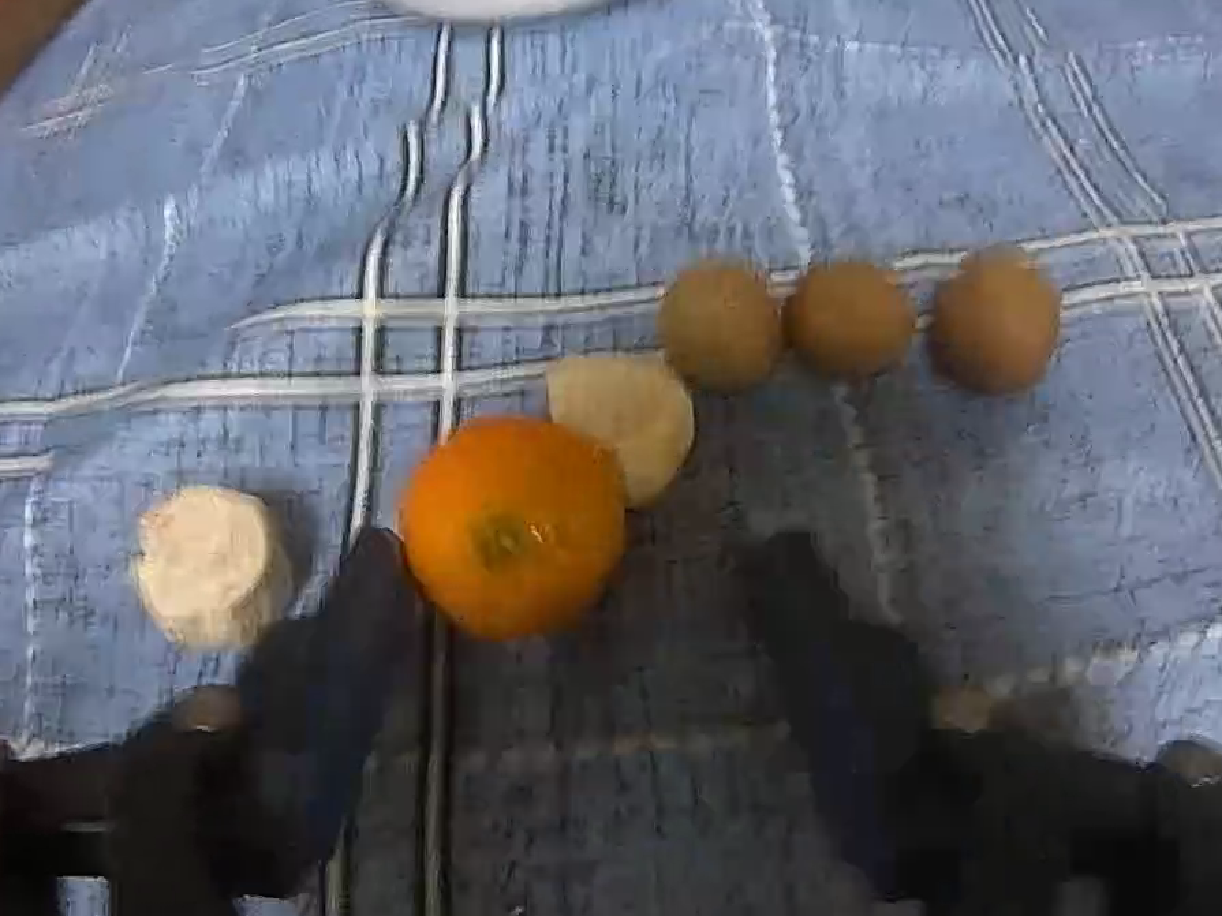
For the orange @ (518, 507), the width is 3.1 cm.
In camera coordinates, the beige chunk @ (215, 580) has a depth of 12.2 cm.
